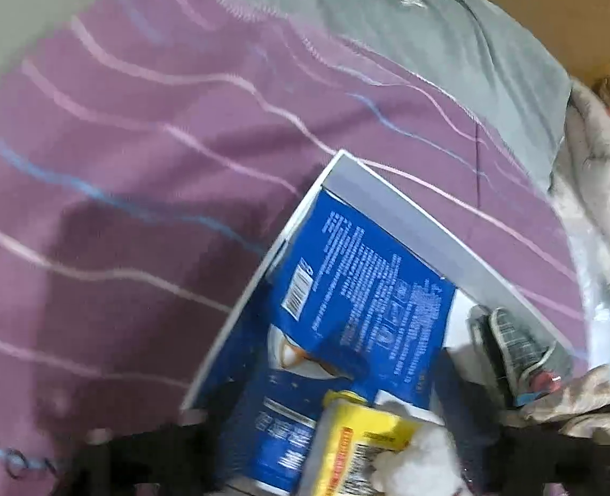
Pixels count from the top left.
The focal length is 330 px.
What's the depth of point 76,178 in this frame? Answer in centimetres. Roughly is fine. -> The camera is 13 centimetres from point 76,178.
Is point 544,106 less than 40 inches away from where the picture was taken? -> yes
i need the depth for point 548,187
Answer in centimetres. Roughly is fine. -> Close to 50 centimetres.
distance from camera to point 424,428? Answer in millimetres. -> The camera is 143 millimetres from point 424,428.
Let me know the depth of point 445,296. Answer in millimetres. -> Maybe 222 millimetres.
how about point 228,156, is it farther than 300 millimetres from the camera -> no
